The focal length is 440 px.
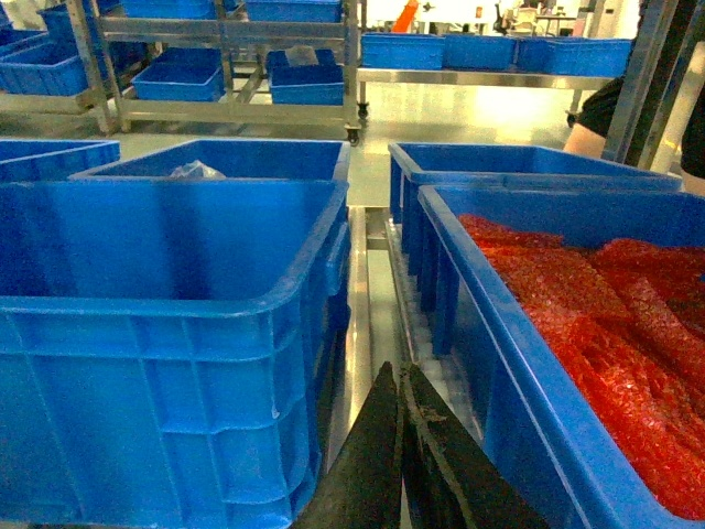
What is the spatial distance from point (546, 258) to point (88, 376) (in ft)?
1.44

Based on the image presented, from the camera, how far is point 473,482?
0.215 feet

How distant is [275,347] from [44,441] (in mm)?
154

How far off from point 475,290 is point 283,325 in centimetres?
12.8

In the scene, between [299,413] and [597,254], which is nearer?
[299,413]

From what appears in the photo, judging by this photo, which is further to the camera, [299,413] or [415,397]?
[299,413]

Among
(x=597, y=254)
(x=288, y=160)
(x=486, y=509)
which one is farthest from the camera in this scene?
(x=288, y=160)

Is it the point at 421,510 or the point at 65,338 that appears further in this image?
the point at 65,338

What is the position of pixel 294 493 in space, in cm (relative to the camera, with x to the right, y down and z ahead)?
(-4.2, 14.2, 28.4)

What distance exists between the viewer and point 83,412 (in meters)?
0.25

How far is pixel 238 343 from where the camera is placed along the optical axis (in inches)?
8.84

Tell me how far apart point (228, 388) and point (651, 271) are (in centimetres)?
48.1

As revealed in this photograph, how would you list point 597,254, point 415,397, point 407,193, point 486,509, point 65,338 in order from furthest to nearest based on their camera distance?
point 407,193
point 597,254
point 65,338
point 415,397
point 486,509

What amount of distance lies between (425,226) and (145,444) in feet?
1.27

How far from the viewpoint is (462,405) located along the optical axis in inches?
16.01

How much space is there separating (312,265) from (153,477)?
16.1cm

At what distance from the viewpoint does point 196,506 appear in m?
0.27

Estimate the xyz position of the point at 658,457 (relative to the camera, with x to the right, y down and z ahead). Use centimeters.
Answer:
(15.2, 9.4, 22.4)

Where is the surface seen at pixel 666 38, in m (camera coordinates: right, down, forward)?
(0.516, -0.397, 0.740)

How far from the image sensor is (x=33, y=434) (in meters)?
0.25

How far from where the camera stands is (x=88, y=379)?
0.24 metres

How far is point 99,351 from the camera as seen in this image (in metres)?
0.23

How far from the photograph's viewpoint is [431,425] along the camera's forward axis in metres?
0.08
